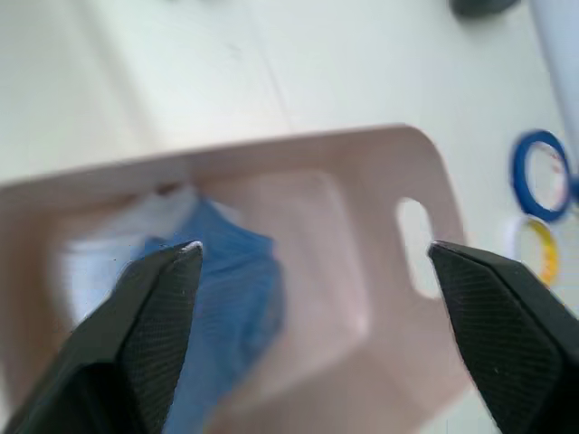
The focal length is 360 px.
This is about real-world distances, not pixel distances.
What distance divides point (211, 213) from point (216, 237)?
0.014 metres

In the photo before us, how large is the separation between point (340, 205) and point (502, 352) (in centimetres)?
23.2

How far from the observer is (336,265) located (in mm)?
296

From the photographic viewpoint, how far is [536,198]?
0.461 metres

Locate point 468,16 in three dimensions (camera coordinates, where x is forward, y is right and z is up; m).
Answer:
(0.416, 0.213, 0.236)

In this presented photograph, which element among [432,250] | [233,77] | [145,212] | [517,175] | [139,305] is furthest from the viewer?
[517,175]

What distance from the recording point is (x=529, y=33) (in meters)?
0.485

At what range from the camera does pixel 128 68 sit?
235 millimetres

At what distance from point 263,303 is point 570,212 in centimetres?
50.3

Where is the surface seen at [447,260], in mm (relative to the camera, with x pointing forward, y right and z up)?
(94, 42, -12)

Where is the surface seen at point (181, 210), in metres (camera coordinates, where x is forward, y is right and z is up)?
(0.197, -0.060, 0.003)

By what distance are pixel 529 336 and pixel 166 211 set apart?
17.4 cm

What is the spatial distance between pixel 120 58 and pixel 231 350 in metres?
0.200

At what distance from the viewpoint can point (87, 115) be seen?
0.221 metres

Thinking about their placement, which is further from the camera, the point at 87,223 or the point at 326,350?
the point at 326,350

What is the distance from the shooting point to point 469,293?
0.082m

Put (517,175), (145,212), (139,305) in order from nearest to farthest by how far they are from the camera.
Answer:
(139,305) < (145,212) < (517,175)

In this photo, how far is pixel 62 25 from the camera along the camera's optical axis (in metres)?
0.219

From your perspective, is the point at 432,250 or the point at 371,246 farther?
the point at 371,246

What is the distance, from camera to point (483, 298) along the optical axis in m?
0.076

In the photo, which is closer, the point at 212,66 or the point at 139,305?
the point at 139,305

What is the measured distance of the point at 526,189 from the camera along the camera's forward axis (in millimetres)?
435

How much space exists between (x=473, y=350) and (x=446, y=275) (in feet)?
0.066
